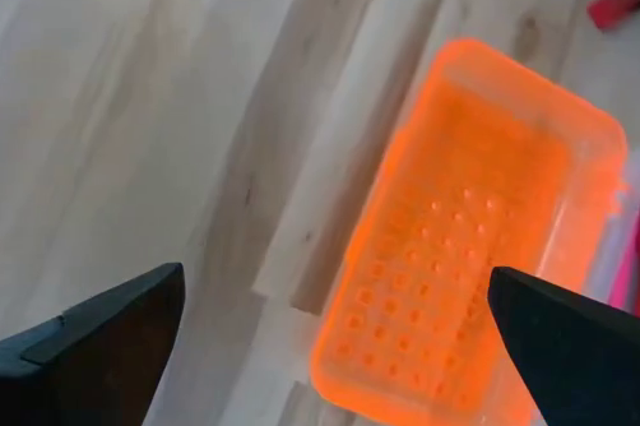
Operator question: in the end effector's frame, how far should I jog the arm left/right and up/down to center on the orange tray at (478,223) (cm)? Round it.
right 10 cm, down 4 cm
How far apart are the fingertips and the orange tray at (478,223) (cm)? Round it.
18 cm
